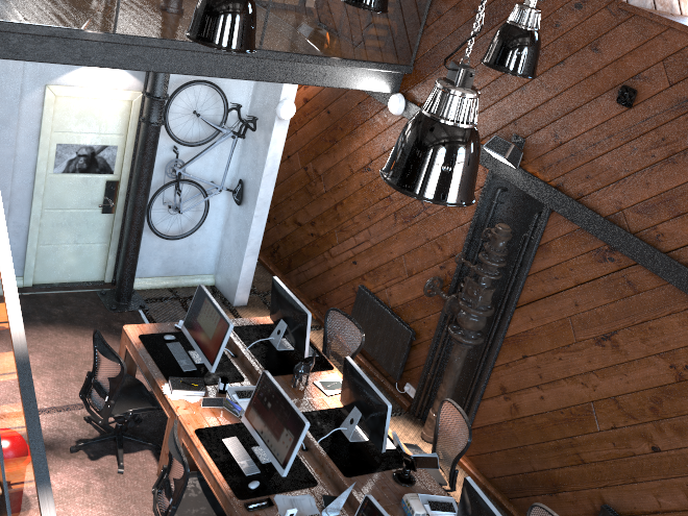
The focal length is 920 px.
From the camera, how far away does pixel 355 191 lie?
10278 mm

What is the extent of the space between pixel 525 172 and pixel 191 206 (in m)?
3.81

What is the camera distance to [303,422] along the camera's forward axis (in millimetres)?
6673

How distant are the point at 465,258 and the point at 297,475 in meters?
2.89

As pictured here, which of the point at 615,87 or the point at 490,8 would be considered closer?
the point at 615,87

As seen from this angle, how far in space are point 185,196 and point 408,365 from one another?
3.11 m

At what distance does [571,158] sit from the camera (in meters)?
7.76

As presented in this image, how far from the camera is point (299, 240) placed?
36.9 feet

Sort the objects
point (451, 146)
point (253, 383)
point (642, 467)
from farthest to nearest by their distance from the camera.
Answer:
point (253, 383) > point (642, 467) > point (451, 146)

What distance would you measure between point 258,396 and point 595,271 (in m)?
2.93

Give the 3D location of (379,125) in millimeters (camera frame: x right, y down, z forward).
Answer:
(383, -1410, 9876)

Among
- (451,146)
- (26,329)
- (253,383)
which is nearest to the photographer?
(451,146)

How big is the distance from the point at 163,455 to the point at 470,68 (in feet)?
15.8

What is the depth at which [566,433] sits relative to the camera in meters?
7.91

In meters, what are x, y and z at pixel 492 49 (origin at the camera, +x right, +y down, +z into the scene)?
(1.10, -1.54, 6.86)

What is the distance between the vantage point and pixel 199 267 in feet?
35.7

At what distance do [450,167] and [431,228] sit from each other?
17.4 ft

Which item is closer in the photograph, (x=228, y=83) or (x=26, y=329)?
(x=26, y=329)

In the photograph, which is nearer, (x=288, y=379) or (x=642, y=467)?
(x=642, y=467)

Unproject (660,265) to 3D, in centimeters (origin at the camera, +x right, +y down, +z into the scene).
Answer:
(241, 6, 703)

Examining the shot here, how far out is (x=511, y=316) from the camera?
8.39 metres

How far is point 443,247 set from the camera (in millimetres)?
9119

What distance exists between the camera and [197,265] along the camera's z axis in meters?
10.9
